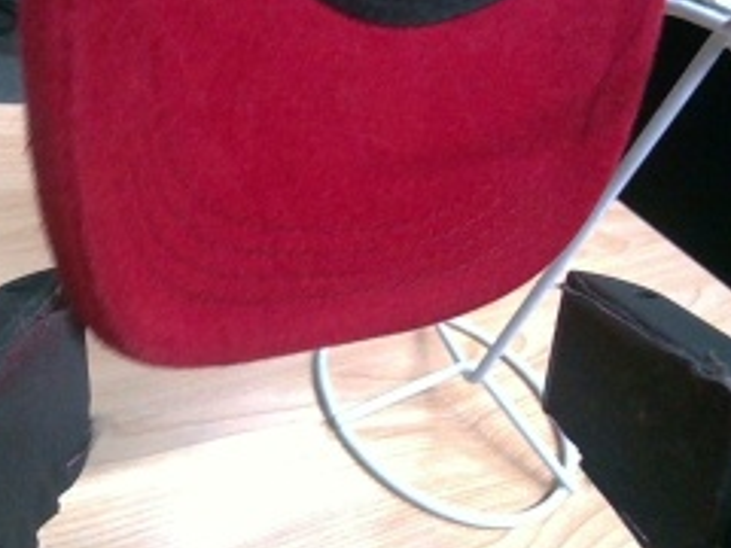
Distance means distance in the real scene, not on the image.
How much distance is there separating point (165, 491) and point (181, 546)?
0.072 feet

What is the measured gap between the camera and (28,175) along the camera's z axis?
334mm

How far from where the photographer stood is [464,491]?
11.79 inches

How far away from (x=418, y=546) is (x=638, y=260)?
0.378 metres

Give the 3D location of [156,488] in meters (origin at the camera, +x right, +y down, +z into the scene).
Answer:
(-0.077, 0.080, 0.234)

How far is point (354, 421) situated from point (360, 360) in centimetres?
4.3

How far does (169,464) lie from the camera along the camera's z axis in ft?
0.800

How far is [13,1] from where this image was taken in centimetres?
167.0

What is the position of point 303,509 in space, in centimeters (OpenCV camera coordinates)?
(-2.5, 9.2, 25.5)

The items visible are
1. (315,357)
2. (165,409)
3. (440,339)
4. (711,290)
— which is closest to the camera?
(165,409)

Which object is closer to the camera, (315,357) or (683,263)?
(315,357)

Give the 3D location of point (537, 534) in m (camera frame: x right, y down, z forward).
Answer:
(0.073, 0.114, 0.299)

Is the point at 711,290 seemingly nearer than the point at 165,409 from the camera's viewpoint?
No

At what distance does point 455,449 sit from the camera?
0.316 metres

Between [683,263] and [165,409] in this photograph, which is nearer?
[165,409]

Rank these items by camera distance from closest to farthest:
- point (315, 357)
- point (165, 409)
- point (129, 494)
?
point (129, 494)
point (165, 409)
point (315, 357)

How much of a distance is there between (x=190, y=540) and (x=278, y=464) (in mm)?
52

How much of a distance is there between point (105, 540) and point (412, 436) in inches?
5.82

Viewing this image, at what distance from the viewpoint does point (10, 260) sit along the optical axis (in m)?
0.284

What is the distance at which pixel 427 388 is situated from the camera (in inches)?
13.38

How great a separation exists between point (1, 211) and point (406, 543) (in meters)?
0.243

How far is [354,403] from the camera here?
0.311 metres

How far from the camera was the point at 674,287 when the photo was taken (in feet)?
1.839
